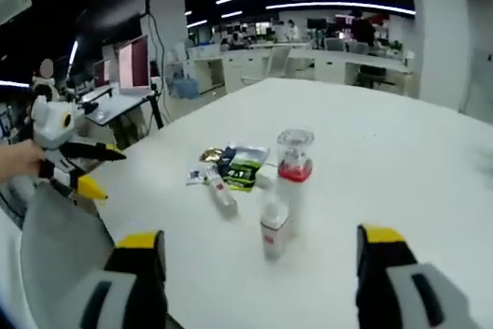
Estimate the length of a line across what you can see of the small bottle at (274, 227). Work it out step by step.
Physical size ≈ 3.2 cm
Endpoints: (261, 228), (288, 227)
Size in the image = √((288 - 261)² + (228 - 227)²) = 27 px
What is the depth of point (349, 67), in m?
2.206
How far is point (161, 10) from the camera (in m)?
3.425
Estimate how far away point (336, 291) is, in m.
0.190
